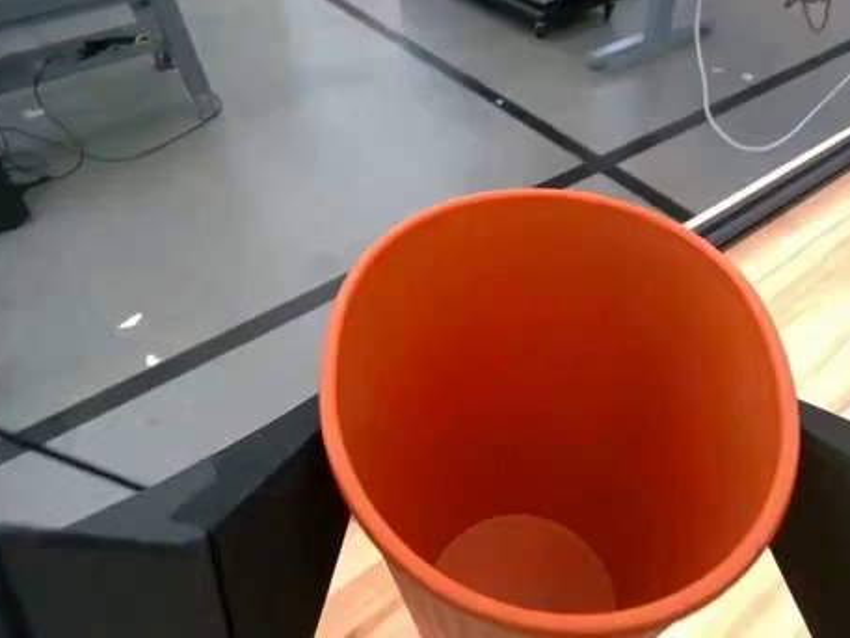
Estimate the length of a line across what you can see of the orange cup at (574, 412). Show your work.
Real span ≈ 6.6 cm
Edges: (322, 415), (797, 410)
Apparent span = sqrt((797 - 322)^2 + (415 - 410)^2) = 475 px
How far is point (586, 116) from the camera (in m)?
2.240
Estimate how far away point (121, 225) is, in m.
1.824
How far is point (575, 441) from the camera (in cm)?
15.6
